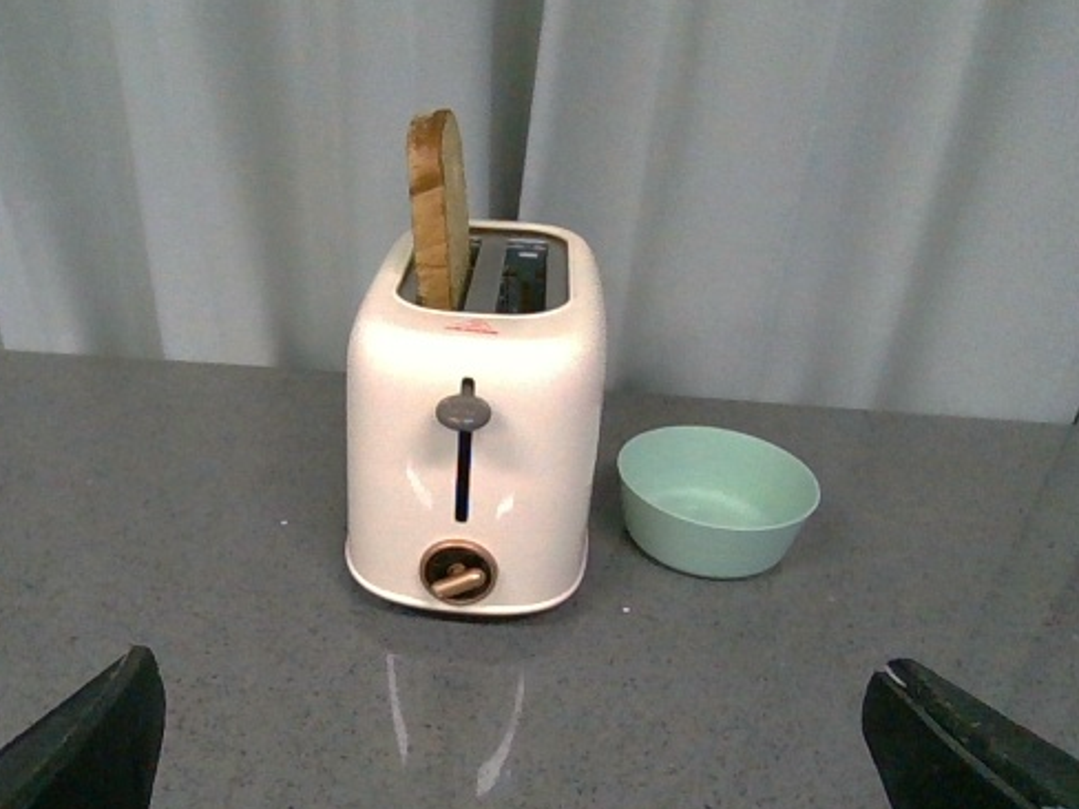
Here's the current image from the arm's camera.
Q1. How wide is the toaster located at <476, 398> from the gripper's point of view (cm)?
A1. 12.0

